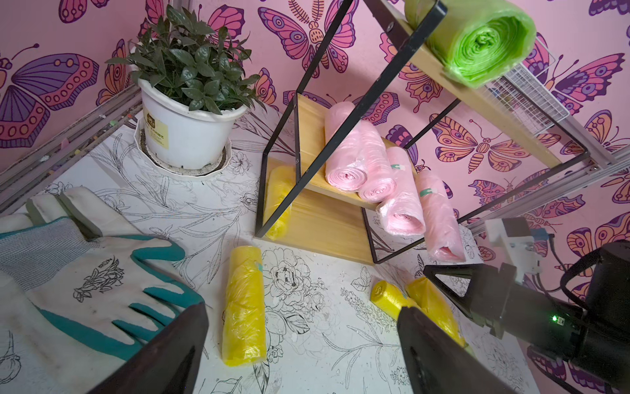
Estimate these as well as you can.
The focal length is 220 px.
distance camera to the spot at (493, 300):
254 millimetres
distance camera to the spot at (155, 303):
255 millimetres
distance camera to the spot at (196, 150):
368 millimetres
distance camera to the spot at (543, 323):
236 millimetres
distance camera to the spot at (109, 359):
232 millimetres
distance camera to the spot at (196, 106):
280 millimetres
